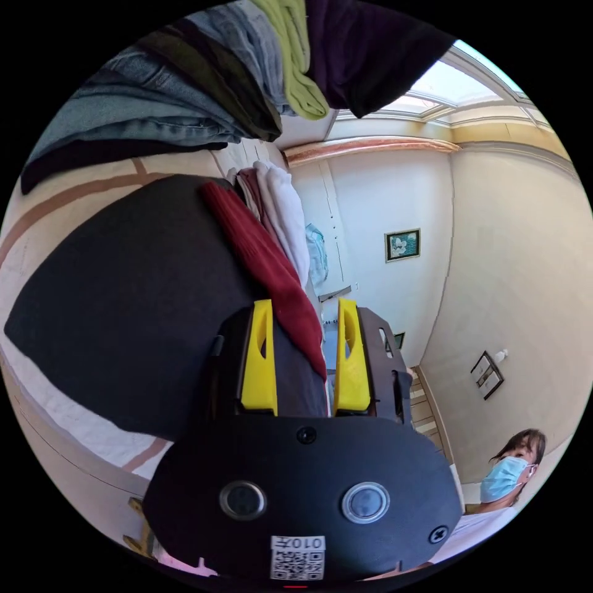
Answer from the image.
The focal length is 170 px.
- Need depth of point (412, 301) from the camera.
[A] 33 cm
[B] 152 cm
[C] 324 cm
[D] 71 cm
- [C] 324 cm
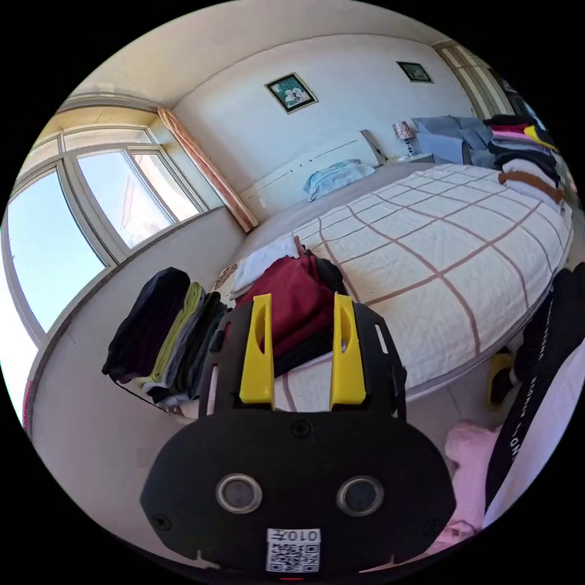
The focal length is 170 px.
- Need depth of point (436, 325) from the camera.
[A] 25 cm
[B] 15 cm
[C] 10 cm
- [A] 25 cm
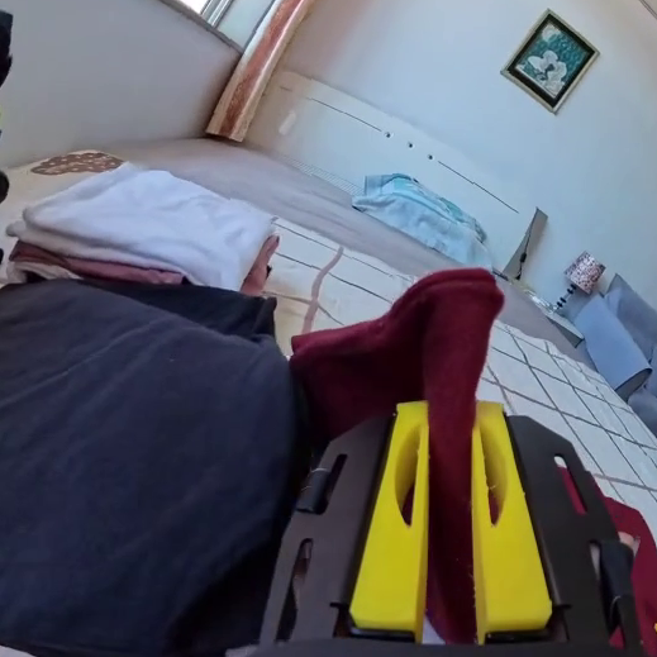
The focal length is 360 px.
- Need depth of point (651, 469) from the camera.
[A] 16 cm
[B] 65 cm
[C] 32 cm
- [B] 65 cm
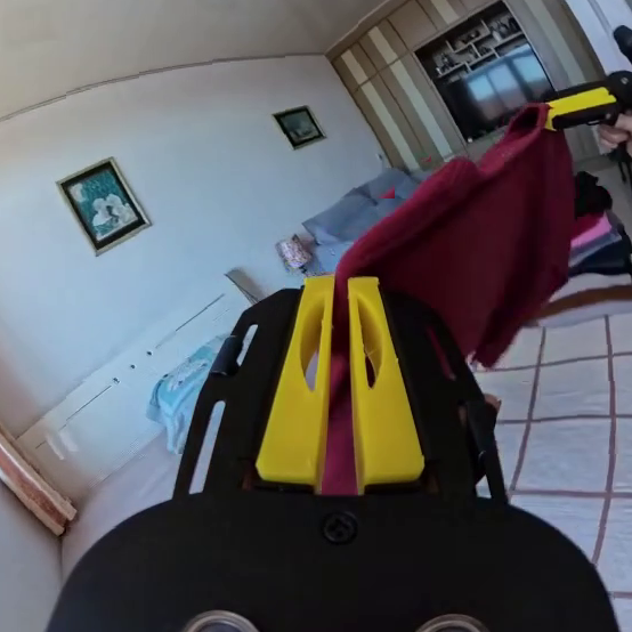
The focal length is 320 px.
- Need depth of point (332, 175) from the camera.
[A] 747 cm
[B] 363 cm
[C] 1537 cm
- [B] 363 cm
